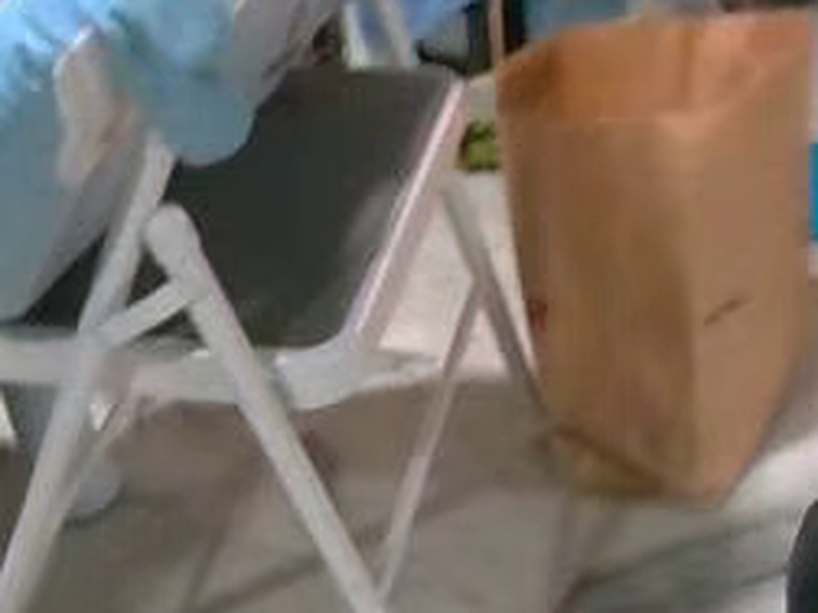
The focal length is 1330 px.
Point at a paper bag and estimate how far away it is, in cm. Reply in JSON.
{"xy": [653, 132], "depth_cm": 96.6}
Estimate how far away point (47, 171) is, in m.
0.65
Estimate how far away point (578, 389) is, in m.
1.15
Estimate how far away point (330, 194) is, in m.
0.88
